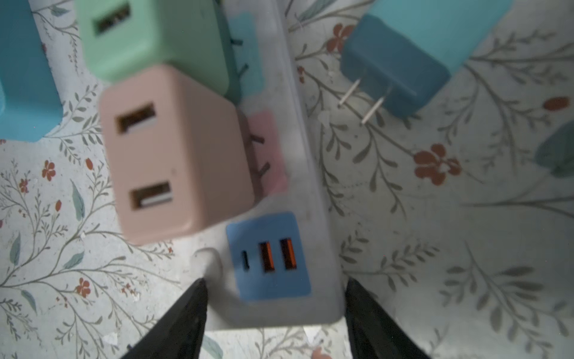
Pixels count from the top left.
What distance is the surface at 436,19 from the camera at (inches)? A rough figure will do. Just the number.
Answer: 3
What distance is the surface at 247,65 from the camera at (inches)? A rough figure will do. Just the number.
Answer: 3
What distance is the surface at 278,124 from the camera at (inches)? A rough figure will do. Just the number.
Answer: 3
